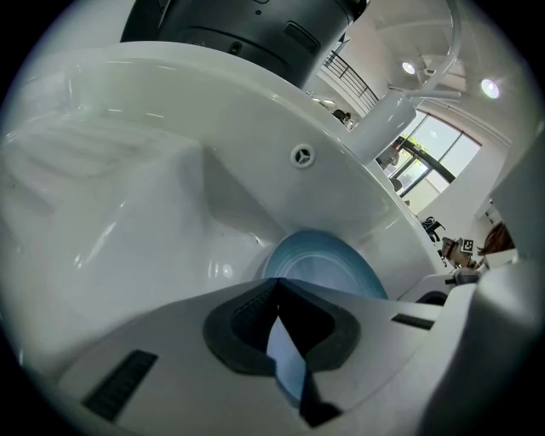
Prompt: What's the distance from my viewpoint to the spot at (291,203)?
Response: About 17.4 centimeters

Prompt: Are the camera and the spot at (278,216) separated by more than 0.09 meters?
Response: Yes

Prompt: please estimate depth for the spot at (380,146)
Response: About 13.7 centimeters

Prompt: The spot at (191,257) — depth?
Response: About 12.6 centimeters

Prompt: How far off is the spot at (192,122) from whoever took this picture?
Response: About 8.8 centimeters

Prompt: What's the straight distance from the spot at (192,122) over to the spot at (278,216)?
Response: About 15.2 centimeters

